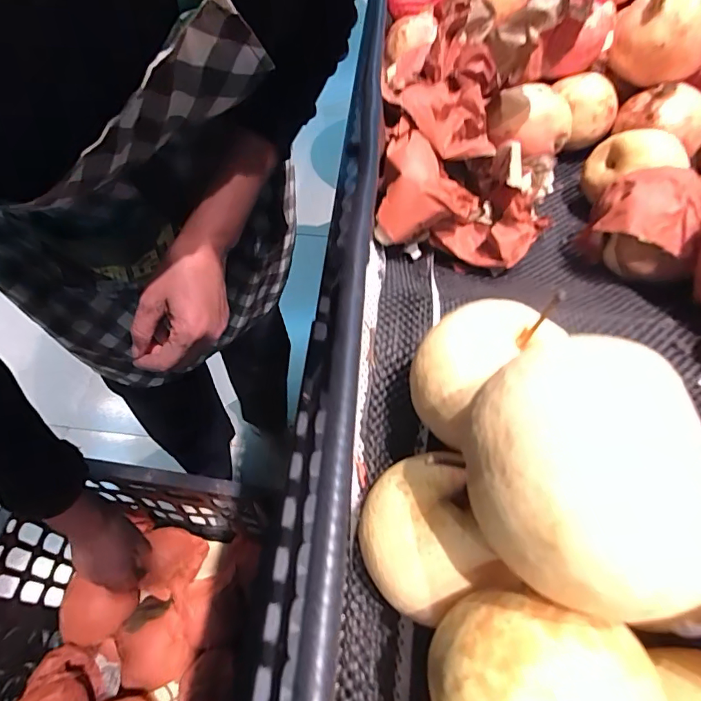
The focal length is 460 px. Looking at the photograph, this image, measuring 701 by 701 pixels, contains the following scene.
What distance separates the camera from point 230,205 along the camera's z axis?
1.229 feet

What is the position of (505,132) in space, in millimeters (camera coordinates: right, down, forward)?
(147, -209, 438)

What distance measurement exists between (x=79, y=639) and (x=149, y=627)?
0.324 feet

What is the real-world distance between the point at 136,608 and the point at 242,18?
717 mm

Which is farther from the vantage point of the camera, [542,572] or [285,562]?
[285,562]

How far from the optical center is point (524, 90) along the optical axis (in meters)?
0.434

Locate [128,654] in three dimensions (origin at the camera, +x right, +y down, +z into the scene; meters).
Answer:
(-0.291, 0.395, 0.599)

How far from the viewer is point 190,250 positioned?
36.5 centimetres

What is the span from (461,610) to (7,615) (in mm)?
611

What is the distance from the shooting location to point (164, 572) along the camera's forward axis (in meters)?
0.658

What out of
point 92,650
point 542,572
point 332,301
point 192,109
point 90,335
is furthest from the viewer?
point 92,650

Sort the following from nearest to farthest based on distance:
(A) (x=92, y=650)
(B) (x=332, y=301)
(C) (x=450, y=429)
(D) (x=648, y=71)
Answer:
(C) (x=450, y=429), (B) (x=332, y=301), (D) (x=648, y=71), (A) (x=92, y=650)

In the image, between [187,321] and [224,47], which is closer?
[224,47]

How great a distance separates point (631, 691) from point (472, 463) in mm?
86

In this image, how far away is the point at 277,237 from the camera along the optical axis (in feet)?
2.075

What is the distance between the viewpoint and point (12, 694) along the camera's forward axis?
1.827 ft

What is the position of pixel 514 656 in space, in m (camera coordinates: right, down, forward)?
(0.057, 0.106, 0.166)

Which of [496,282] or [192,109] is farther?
[496,282]

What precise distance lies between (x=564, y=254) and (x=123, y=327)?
19.85 inches

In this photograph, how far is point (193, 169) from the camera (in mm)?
391

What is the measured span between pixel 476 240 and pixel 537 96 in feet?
0.535

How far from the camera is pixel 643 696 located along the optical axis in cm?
16.1

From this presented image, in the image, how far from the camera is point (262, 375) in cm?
84.6
